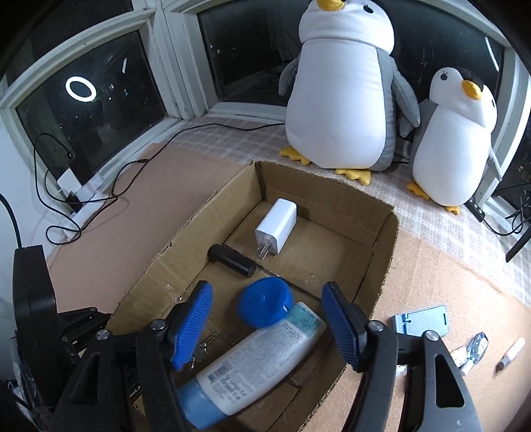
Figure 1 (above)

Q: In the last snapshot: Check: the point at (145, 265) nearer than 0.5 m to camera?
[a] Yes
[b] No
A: a
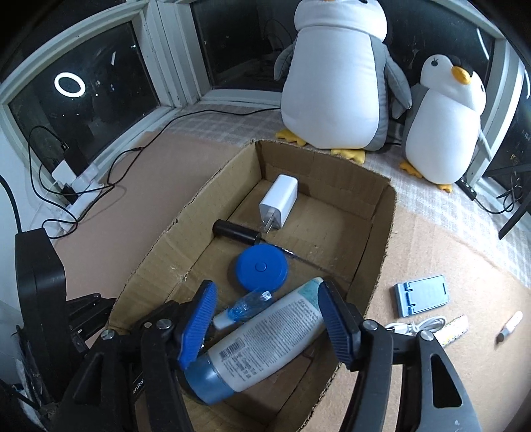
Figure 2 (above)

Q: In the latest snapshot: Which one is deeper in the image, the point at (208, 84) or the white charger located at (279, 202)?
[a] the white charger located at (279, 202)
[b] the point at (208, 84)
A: b
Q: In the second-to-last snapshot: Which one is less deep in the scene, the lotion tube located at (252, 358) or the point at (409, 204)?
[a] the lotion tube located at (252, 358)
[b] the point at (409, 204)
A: a
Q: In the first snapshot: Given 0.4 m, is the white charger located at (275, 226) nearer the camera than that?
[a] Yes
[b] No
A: a
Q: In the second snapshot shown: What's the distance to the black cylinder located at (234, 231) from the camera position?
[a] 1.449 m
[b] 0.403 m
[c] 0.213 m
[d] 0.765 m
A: c
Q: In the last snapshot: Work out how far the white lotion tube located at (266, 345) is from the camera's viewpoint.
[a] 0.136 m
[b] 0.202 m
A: a
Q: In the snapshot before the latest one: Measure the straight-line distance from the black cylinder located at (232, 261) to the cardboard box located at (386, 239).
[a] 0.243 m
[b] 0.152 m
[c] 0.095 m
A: b
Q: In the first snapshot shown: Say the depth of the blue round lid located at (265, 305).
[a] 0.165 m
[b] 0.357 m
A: a
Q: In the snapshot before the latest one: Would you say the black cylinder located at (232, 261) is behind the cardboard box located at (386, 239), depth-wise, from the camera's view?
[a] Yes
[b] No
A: a
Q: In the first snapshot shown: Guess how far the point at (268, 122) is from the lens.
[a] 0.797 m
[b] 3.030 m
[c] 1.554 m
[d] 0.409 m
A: d
